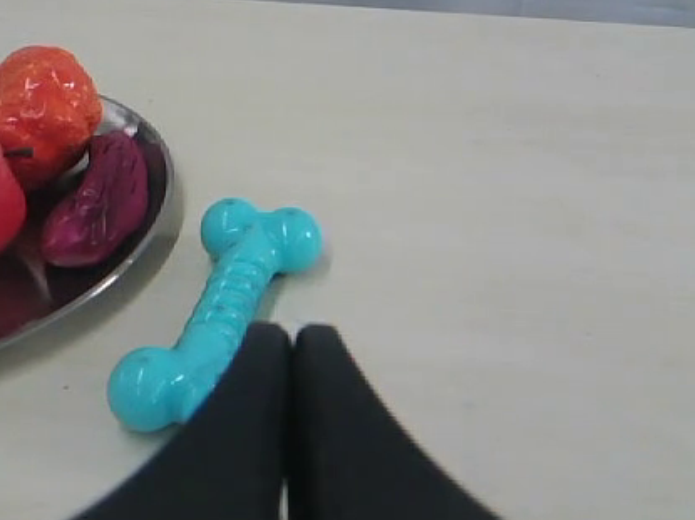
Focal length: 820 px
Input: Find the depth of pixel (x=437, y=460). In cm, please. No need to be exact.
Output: 33 cm
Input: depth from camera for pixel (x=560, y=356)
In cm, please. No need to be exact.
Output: 37 cm
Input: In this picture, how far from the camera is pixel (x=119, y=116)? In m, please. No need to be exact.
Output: 0.46 m
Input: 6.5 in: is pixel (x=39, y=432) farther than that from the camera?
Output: Yes
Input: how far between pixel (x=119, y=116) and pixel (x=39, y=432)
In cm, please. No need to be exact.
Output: 20 cm
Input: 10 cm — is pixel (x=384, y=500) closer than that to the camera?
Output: Yes
